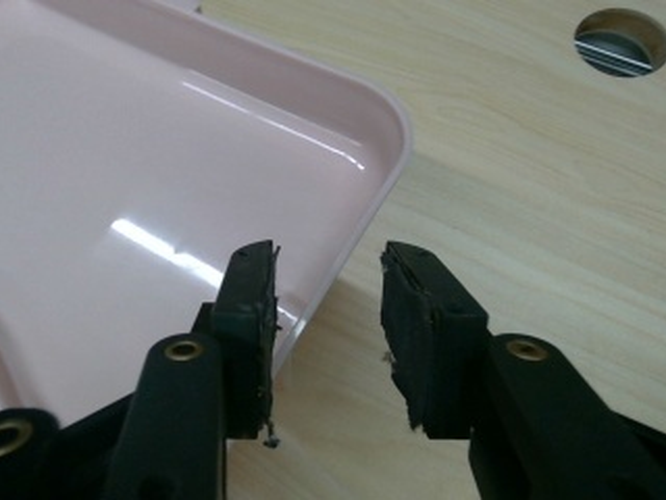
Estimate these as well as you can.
The camera's distance to the surface at (180, 61) is greater than its distance to the surface at (103, 280) by 0.032 m.
The lid at (61, 188) is at a depth of 0.149 m.
The distance between the lens and the surface at (483, 46) is 0.274 m.
The direct distance between the lid at (61, 188) and the surface at (103, 280) works out to 0.040 m.
Taking depth into account, the surface at (180, 61) and the surface at (138, 223) are 0.068 m apart.
The camera's distance to the surface at (9, 336) comes out to 0.127 m.
Measured from the camera, the surface at (138, 223) is 0.144 m away.
